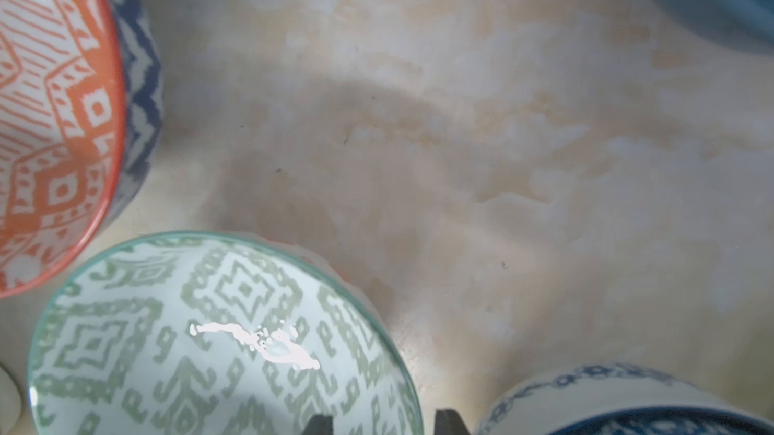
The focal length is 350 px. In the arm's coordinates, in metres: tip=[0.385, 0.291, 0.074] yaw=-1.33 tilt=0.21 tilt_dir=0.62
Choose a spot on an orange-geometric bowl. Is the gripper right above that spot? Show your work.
Orange-geometric bowl: pixel (4, 112)
Where the gripper would land: (390, 302)
Offset right in the image ≈ -0.138 m
Offset up in the image ≈ 0.073 m
Image right, in the arm's axes = (cos(yaw), sin(yaw)) = (cos(-1.33), sin(-1.33)) = (0.238, -0.971)
Image up, in the arm's axes = (-sin(yaw), cos(yaw)) = (0.971, 0.238)
Move = offset right × image right + offset up × image up = -0.138 × (0.238, -0.971) + 0.073 × (0.971, 0.238) = (0.038, 0.151) m
New position = tip + move = (0.385, 0.291) + (0.038, 0.151) = (0.423, 0.442) m
Distance to move = √(0.038² + 0.151²) = 0.156 m
Lined up (within 0.02 m)? 0.156 ≥ 0.02, so no
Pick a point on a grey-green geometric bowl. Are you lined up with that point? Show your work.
Grey-green geometric bowl: pixel (202, 338)
Where the gripper would land: (390, 302)
Offset right in the image ≈ -0.067 m
Offset up in the image ≈ 0.000 m
Image right, in the arm's axes = (cos(yaw), sin(yaw)) = (cos(-1.33), sin(-1.33)) = (0.238, -0.971)
Image up, in the arm's axes = (-sin(yaw), cos(yaw)) = (0.971, 0.238)
Move = offset right × image right + offset up × image up = -0.067 × (0.238, -0.971) + 0.000 × (0.971, 0.238) = (-0.016, 0.065) m
New position = tip + move = (0.385, 0.291) + (-0.016, 0.065) = (0.369, 0.356) m
Distance to move = √((-0.016)² + 0.065²) = 0.067 m
Lined up (within 0.02 m)? 0.067 ≥ 0.02, so no
